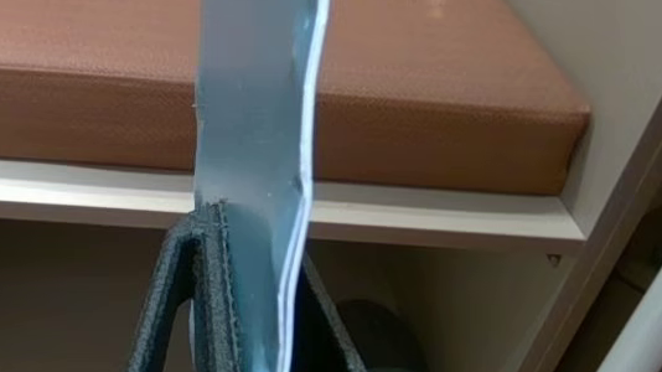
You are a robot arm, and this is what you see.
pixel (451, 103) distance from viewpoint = 70 cm.
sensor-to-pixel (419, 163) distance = 73 cm.
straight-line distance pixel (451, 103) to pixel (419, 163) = 6 cm.
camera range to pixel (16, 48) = 62 cm.
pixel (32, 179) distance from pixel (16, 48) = 11 cm.
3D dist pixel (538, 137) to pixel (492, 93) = 6 cm.
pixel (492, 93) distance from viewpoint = 72 cm.
